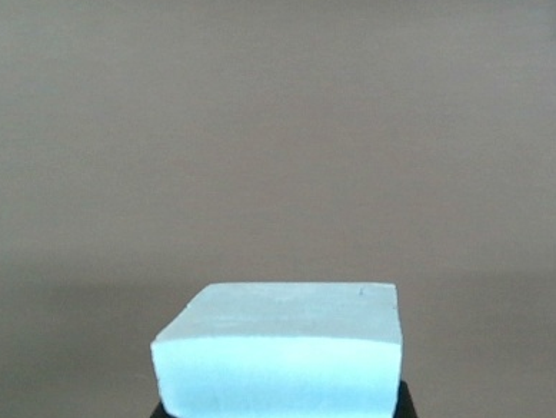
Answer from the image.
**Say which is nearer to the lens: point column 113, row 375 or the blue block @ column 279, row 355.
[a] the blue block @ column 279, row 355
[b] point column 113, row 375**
[a]

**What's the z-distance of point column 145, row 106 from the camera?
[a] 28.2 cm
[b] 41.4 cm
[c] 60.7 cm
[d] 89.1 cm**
[b]

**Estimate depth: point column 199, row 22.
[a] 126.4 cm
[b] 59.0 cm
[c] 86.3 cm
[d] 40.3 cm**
[d]

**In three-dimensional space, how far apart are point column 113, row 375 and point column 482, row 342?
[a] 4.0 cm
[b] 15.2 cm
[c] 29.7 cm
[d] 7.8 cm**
[c]

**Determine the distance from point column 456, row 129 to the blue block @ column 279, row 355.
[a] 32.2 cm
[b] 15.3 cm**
[a]

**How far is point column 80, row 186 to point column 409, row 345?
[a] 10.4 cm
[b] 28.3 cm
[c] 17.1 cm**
[b]

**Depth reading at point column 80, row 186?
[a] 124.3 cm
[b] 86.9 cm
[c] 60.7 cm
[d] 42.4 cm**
[d]

